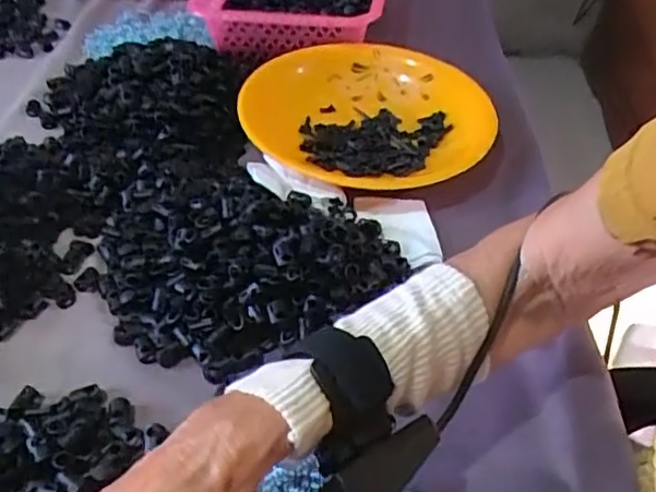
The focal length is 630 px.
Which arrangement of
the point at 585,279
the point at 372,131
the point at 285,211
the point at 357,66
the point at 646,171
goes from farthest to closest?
the point at 357,66 → the point at 372,131 → the point at 285,211 → the point at 585,279 → the point at 646,171

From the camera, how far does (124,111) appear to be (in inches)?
24.70

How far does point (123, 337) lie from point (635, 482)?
1.132 feet

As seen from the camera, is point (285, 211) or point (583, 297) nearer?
point (583, 297)

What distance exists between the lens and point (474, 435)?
0.403 meters

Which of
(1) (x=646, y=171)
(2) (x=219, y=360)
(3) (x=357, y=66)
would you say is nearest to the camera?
(1) (x=646, y=171)

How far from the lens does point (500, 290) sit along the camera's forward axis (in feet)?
1.099

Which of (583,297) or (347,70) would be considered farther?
(347,70)

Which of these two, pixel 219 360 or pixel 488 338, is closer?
pixel 488 338

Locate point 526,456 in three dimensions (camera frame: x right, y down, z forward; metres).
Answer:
(0.126, 0.134, 0.393)

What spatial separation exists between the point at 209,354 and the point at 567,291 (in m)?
0.241

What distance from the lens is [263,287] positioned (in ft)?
1.509

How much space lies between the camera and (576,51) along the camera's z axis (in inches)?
72.87

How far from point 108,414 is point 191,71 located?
1.246ft

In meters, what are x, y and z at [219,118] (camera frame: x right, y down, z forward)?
(-0.110, -0.129, 0.647)

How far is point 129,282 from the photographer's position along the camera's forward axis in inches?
19.22

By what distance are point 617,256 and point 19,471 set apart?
34.9 centimetres

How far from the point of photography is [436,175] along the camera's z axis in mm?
556

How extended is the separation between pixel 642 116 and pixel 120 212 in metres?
1.531

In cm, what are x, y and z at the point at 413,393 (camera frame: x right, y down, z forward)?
(4.4, 7.6, 32.2)

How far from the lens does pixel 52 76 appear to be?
0.710 metres

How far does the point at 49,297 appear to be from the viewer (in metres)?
0.489

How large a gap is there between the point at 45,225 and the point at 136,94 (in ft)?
0.554
